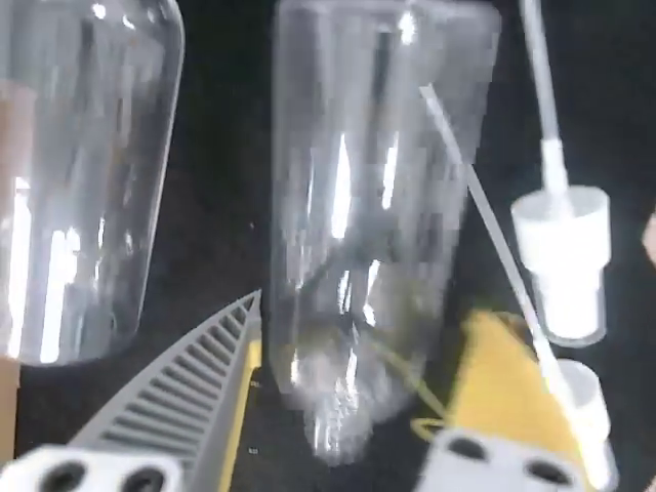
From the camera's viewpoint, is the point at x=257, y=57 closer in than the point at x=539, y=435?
no
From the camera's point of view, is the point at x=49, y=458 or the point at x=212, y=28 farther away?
point at x=212, y=28
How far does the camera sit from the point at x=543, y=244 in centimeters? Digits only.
13.0
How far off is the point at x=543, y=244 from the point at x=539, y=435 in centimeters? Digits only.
6.1
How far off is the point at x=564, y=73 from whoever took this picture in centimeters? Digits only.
13.7
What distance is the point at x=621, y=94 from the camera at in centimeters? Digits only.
13.7
